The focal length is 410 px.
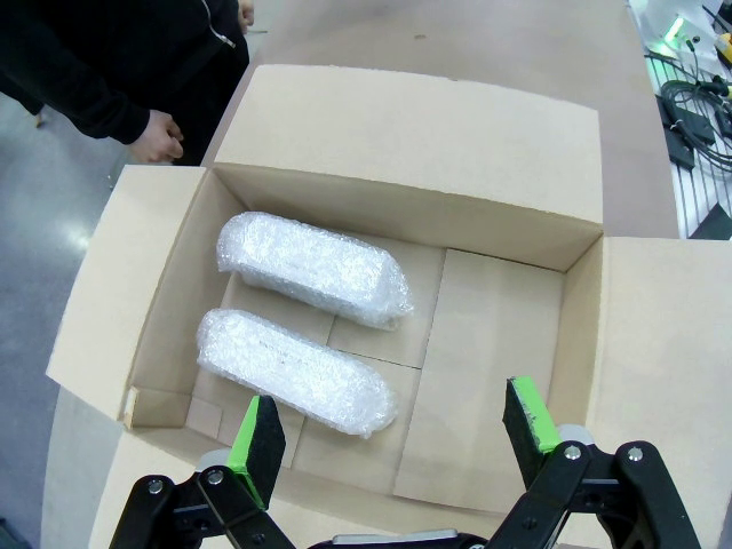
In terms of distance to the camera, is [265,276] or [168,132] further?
[168,132]

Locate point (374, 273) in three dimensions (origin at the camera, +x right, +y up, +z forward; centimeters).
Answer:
(0.7, 0.4, 32.9)

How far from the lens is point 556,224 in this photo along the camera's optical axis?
0.31 metres

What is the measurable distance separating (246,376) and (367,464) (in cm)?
13.9

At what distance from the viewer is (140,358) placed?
1.017 feet

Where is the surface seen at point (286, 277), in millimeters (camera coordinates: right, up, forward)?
(-65, 2, 340)

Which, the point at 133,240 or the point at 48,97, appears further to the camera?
the point at 48,97

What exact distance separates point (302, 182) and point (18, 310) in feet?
6.64

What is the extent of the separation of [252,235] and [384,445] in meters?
0.22

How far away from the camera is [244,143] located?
0.35m

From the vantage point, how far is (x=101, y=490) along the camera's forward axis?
48.05 inches

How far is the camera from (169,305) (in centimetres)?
34.0

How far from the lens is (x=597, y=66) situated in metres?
0.47

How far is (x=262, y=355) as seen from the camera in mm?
317

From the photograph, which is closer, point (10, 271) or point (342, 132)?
point (342, 132)

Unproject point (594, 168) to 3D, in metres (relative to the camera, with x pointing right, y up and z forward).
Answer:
(0.195, 0.094, 0.307)

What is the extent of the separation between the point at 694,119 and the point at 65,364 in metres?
1.04

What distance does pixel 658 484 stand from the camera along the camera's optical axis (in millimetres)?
70

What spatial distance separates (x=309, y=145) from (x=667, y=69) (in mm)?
833

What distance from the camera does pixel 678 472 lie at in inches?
8.27

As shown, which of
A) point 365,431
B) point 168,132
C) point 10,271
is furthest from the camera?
point 10,271

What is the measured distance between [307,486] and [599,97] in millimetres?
570

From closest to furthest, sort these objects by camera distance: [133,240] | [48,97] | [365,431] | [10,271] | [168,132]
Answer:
[365,431] → [133,240] → [48,97] → [168,132] → [10,271]
